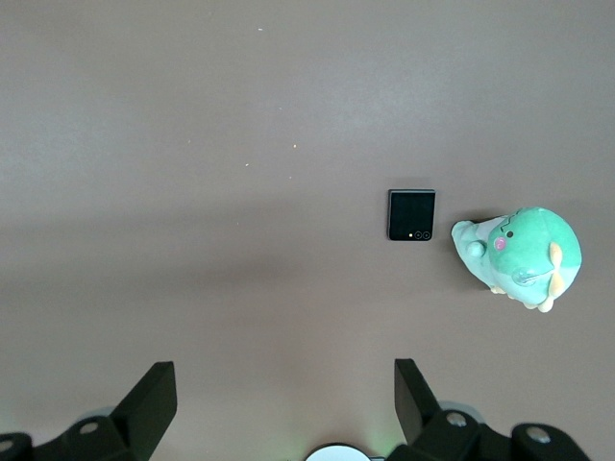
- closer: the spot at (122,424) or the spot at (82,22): The spot at (122,424).
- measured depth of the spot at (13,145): 0.603 meters.
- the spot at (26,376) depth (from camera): 0.706 meters.
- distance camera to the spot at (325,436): 0.712 meters.
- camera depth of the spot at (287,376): 0.685 meters.
